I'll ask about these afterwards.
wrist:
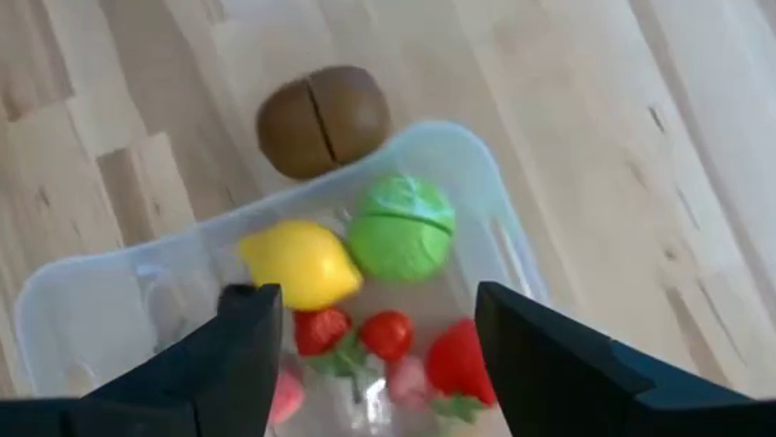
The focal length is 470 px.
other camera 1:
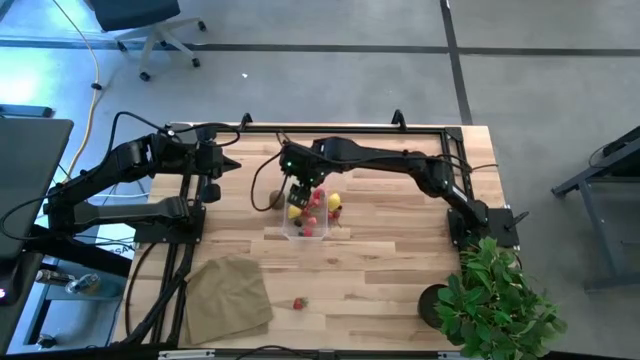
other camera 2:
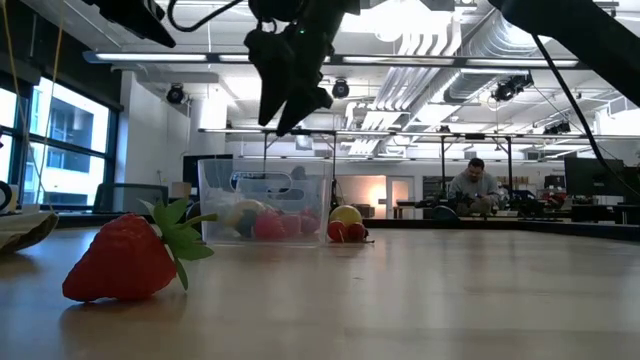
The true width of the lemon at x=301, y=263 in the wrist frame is 4cm.
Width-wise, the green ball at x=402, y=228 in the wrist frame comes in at 5cm.
